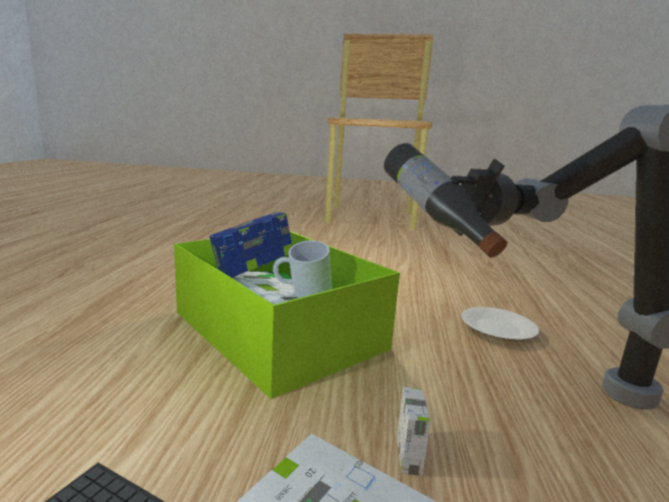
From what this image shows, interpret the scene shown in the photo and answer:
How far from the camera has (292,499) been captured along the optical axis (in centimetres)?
54.0

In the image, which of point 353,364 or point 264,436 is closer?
point 264,436

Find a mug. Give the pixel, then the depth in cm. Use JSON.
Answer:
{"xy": [308, 272], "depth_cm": 86.3}

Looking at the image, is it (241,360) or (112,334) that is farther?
(112,334)

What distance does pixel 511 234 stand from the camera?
199.3cm

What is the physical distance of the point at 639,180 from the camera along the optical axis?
0.71 m

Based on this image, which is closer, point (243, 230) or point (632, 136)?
point (632, 136)

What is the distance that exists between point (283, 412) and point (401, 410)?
189 millimetres

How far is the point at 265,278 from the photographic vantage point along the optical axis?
1.03 metres

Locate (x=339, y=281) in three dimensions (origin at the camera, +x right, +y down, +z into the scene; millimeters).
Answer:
(10, 70, 1006)

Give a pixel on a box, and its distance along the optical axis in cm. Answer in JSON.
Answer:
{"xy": [413, 431], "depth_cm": 57.9}

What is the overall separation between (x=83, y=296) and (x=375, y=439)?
0.82 m

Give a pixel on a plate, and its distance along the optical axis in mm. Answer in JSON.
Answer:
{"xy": [500, 323], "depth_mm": 1079}

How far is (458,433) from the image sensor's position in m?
0.69

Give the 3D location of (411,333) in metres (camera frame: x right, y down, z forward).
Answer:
(0.170, 0.185, 1.001)

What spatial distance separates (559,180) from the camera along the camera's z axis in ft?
2.42

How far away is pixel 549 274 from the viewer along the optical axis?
1481 mm

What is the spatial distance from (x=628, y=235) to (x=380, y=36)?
4.815 ft

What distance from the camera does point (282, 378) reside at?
73.1 centimetres

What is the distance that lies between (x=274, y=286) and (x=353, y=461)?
0.45 meters
